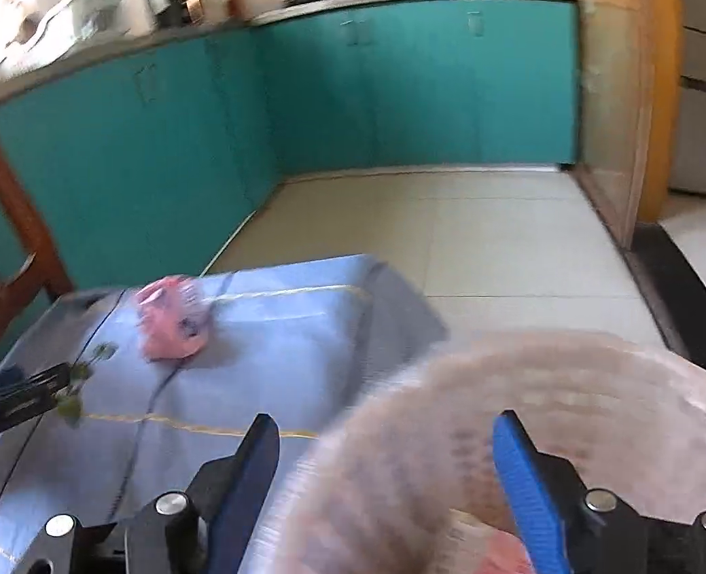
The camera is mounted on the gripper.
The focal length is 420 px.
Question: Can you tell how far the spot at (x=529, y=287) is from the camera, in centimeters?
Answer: approximately 104.5 cm

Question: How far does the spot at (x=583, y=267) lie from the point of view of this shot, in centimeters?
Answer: approximately 107.2 cm

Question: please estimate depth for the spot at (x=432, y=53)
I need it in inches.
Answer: approximately 56.8 in

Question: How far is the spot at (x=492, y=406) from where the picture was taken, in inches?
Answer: approximately 9.3 in

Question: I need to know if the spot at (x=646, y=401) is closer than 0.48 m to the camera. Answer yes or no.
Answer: yes

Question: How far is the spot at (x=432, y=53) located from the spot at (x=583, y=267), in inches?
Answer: approximately 39.7 in

